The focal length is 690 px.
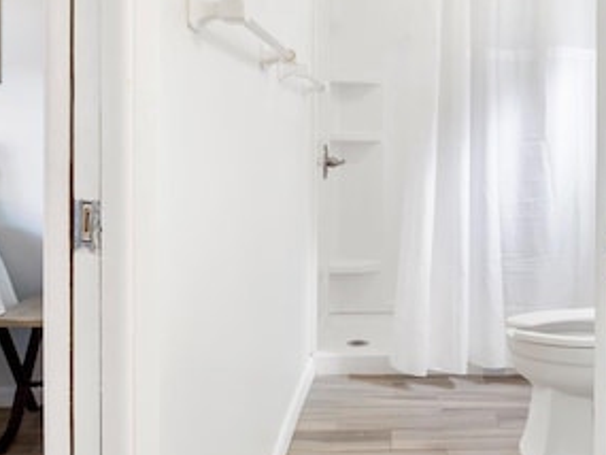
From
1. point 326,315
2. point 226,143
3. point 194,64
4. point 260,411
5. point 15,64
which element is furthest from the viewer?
point 326,315

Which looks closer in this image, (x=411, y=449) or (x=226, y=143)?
(x=226, y=143)

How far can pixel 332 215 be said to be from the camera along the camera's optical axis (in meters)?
3.52

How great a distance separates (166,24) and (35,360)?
185 centimetres

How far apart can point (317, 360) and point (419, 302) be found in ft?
1.87

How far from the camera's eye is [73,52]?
3.39 feet

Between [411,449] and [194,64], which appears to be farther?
[411,449]

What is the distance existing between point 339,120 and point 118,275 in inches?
101

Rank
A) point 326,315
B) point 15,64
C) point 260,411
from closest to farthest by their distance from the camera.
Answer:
point 260,411, point 15,64, point 326,315

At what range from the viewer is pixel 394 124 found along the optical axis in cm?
327

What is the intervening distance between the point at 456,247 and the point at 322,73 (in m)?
1.06

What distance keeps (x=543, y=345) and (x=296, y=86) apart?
124 centimetres

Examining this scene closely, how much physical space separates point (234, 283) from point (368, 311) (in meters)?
1.99

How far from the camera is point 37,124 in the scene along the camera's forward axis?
2.84 m

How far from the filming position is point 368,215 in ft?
11.5

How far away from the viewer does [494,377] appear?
9.99 feet

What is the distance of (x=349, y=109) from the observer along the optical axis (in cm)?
347

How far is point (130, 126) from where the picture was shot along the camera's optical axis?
1025 mm

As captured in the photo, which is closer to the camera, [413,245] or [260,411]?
[260,411]

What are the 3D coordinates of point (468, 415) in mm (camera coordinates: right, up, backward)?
(642, -725, -2640)

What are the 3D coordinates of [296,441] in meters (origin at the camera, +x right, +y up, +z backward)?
(-0.01, -0.74, -2.51)

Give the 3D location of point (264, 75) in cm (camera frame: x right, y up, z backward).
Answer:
(-10, 42, -193)

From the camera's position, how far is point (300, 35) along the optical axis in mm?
2689
